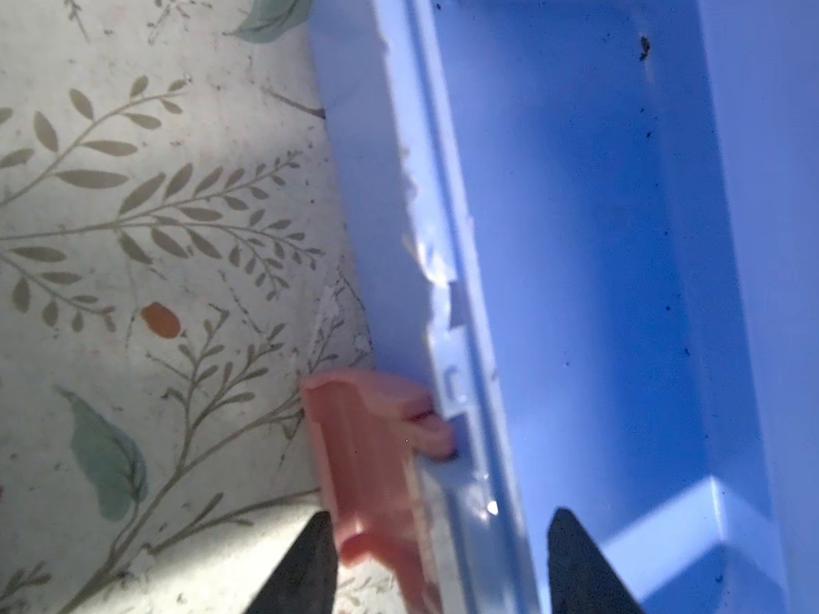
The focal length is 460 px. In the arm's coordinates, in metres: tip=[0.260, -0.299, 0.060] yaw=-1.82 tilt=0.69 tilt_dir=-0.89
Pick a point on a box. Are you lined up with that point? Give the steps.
Box: at (423, 149)
Spot straight below the gripper: (436, 542)
Error right in the picture ≈ -0.011 m
Error up in the picture ≈ 0.069 m
Picture right, in the arm's axes = (cos(yaw), sin(yaw)) = (cos(-1.82), sin(-1.82)) = (-0.247, -0.969)
Picture up, in the arm's axes = (-sin(yaw), cos(yaw)) = (0.969, -0.247)
Move = error right * picture right + error up * picture up = -0.011 * (-0.247, -0.969) + 0.069 * (0.969, -0.247) = (0.070, -0.006) m
Target = tip + move = (0.260, -0.299) + (0.070, -0.006) = (0.330, -0.305) m
Length of the move = sqrt(0.070^2 + (-0.006)^2) = 0.070 m
Lined up (within 0.02 m)? 0.070 >= 0.02, so no
